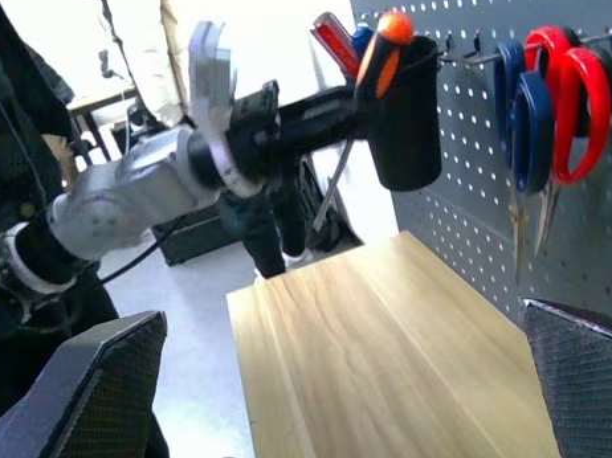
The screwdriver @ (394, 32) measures 2.6 cm across.
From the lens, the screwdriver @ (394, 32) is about 36.2 cm away.
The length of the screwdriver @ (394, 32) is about 6.4 cm.
